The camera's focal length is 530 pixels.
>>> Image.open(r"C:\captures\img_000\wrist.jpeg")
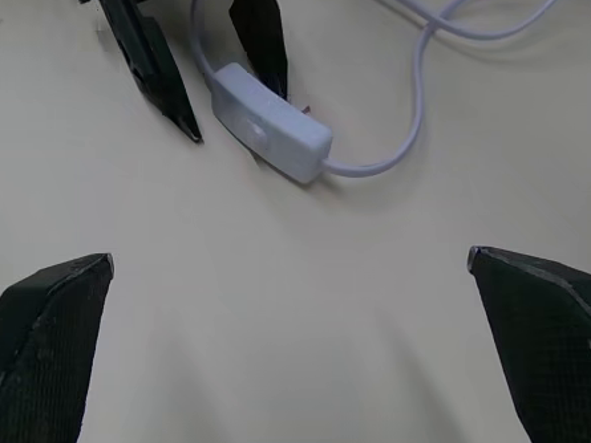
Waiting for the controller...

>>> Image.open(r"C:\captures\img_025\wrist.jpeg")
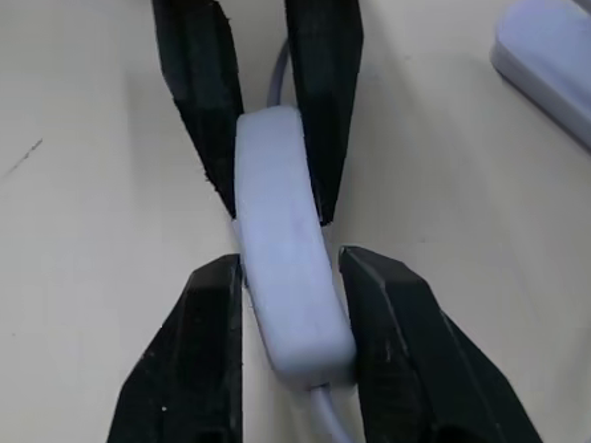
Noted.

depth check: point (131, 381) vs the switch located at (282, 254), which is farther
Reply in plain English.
The switch located at (282, 254) is the more distant one.
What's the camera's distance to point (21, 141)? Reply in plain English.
Looks like 18.1 cm.
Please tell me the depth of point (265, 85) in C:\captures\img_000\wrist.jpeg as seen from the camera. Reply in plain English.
That's 24.1 cm.
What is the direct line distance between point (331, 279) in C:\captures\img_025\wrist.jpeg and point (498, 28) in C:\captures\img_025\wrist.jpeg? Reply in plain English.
Best guess: 16.7 cm.
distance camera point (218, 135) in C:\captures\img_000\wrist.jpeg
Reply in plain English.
Looks like 23.5 cm.
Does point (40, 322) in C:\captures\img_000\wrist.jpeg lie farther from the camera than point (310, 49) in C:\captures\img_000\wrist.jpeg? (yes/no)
no
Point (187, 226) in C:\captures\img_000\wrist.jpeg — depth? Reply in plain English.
Maybe 21.2 cm.
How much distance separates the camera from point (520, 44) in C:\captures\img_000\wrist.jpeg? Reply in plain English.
Roughly 30.6 cm.
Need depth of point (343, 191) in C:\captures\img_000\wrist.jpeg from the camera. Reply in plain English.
23.6 cm from the camera.
